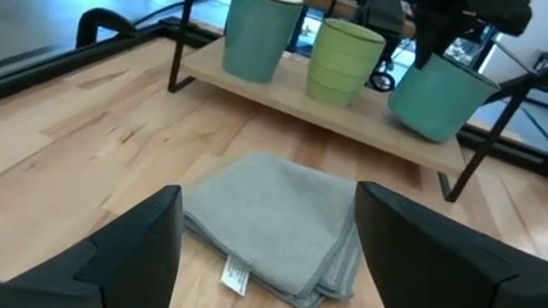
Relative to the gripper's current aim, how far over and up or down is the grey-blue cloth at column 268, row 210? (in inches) The move is 1.0 inches right and 5.8 inches down.
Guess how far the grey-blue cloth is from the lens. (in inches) 15.3 inches, roughly.
